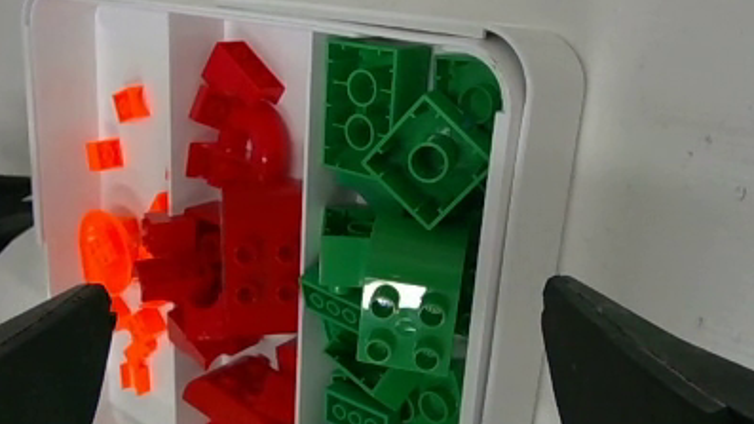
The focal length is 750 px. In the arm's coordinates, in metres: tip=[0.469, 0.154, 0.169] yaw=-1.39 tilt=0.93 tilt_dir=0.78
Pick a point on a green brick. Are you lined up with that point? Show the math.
Green brick: at (430, 160)
Going straight down, the gripper lands at: (583, 203)
Error right in the image ≈ -0.037 m
Error up in the image ≈ 0.016 m
Image right, in the arm's axes = (cos(yaw), sin(yaw)) = (cos(-1.39), sin(-1.39)) = (0.180, -0.984)
Image up, in the arm's axes = (-sin(yaw), cos(yaw)) = (0.984, 0.180)
Move = error right × image right + error up × image up = -0.037 × (0.180, -0.984) + 0.016 × (0.984, 0.180) = (0.009, 0.039) m
New position = tip + move = (0.469, 0.154) + (0.009, 0.039) = (0.478, 0.193) m
Length of the move = √(0.009² + 0.039²) = 0.040 m
Lined up (within 0.02 m)? 0.040 ≥ 0.02, so no
